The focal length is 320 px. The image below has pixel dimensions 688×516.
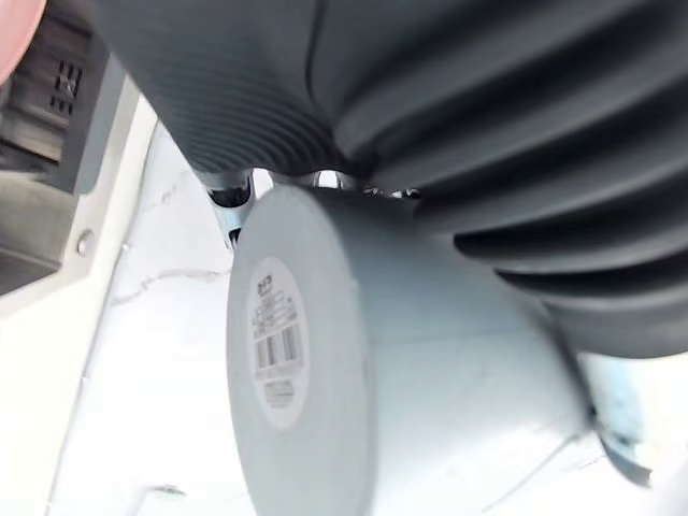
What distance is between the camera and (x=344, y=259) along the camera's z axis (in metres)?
0.062

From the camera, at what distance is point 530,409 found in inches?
2.62

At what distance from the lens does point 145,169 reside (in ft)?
1.314

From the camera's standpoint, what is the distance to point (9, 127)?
24.2 centimetres

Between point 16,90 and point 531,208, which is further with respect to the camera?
point 16,90

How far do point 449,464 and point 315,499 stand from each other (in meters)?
0.030

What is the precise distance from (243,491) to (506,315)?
1.939 feet

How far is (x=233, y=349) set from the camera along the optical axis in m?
0.108

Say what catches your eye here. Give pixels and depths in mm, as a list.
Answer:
- oblong white label (276, 333): 83 mm
- cup (452, 388): 60 mm

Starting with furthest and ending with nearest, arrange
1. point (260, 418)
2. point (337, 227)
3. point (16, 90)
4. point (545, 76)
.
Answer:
point (16, 90)
point (260, 418)
point (337, 227)
point (545, 76)

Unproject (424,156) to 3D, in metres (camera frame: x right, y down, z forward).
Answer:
(0.012, -0.019, 0.056)

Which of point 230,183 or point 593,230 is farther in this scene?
point 230,183

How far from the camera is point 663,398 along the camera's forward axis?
0.062 m

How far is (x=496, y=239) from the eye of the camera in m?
0.063

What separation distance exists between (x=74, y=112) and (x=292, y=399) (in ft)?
1.114

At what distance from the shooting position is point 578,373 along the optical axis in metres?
0.073

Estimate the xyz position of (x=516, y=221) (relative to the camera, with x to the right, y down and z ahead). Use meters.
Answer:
(0.028, -0.008, 0.057)

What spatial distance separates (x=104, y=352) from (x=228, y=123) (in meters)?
0.510
